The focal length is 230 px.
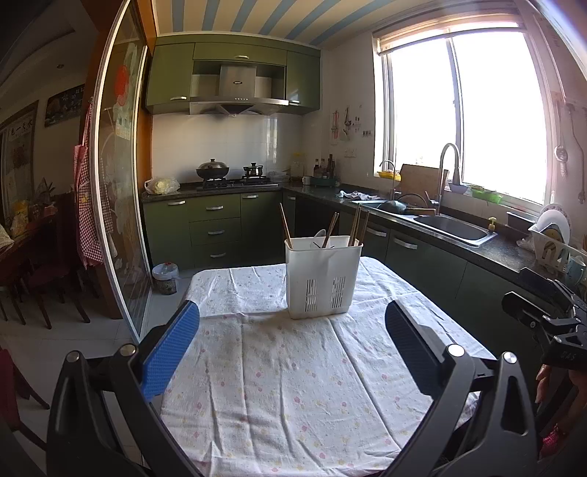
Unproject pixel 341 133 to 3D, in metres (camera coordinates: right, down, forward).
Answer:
(0.487, -1.042, 1.981)

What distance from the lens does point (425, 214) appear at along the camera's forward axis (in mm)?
1017

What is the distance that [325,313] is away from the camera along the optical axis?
0.452 m

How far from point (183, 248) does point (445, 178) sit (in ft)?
6.849

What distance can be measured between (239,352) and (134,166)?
1699 mm

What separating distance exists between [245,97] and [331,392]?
2.175 m

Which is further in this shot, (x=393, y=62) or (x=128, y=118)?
(x=393, y=62)

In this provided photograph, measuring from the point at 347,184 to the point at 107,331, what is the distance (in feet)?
7.783

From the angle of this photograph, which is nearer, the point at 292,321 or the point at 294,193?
the point at 292,321

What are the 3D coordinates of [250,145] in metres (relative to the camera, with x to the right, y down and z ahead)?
(-0.453, -1.056, 2.331)

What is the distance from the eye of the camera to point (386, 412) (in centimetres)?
22.9

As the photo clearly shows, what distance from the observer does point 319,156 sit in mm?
2279

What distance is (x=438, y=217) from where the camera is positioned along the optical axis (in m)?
1.055

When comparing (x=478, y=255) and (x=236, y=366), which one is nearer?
(x=236, y=366)

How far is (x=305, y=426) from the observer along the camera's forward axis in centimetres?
22.1

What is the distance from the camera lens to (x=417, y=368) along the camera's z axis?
7.0 cm

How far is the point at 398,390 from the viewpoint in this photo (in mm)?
262
